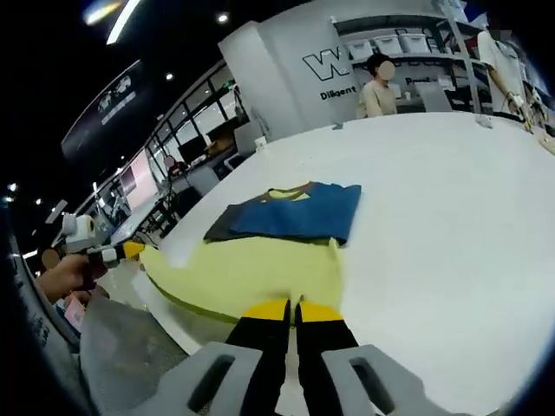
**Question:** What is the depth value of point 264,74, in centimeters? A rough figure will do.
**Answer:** 204

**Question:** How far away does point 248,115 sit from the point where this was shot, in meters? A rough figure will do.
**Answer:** 2.36

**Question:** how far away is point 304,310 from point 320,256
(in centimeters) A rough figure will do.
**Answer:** 18

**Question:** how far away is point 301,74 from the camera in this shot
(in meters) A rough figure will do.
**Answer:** 2.11

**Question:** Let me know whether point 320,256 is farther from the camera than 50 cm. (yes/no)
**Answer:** no

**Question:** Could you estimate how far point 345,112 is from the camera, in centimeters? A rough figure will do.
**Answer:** 228

